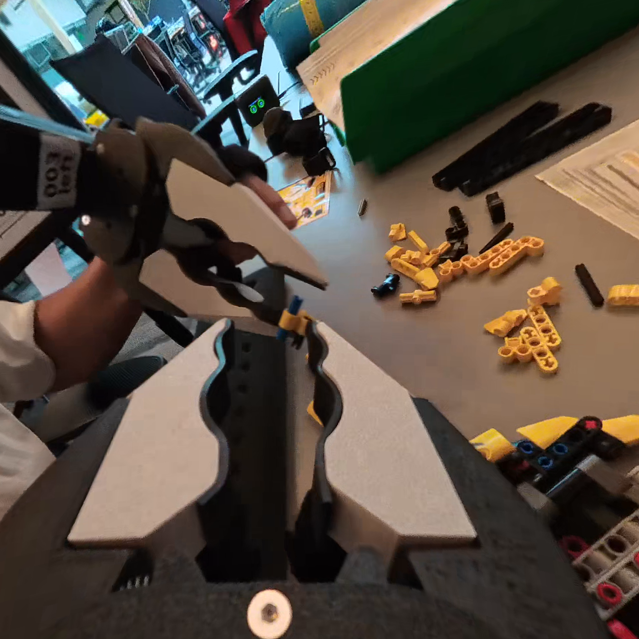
**Question:** Distance of point (263, 383) from camera < 12 centimeters? Yes or no?
**Answer:** no

**Question:** What's the range from the camera to point (586, 365)? Give it in centimetres. Leave out the unit.
**Answer:** 20.3

**Question:** i need the depth for point (297, 530)
Give it in centimetres. Leave out the unit.
**Answer:** 20.0

**Question:** Work out how far point (376, 529) is from the camera's viewpoint. Give it in centimetres. Leave out the unit.
**Answer:** 6.2

**Question:** Report the depth value at point (73, 533). Give it in centimetres. Leave out the unit.
**Answer:** 5.4

**Question:** Can you tell how far point (568, 408) is from the camera? Give it in centimetres. Leave out the unit.
**Answer:** 19.2

**Question:** What is the depth value of point (379, 72)? Give it in centimetres. Leave out the unit.
**Answer:** 35.7

